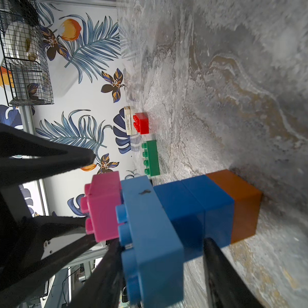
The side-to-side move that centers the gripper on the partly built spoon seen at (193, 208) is 14 mm to the right.
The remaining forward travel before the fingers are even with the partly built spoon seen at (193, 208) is 6 mm.
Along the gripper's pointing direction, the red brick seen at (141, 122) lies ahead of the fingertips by 285 mm.
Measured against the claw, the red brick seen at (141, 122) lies left.
